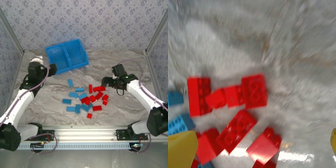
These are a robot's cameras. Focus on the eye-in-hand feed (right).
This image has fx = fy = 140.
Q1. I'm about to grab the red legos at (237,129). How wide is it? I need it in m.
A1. About 0.031 metres across.

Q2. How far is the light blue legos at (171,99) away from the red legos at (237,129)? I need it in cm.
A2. Around 12.8 centimetres.

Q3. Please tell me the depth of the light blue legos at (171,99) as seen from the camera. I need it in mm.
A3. About 233 millimetres.

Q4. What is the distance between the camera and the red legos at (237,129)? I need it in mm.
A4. Roughly 209 millimetres.

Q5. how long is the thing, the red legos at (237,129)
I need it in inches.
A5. It comes to about 2.7 inches.

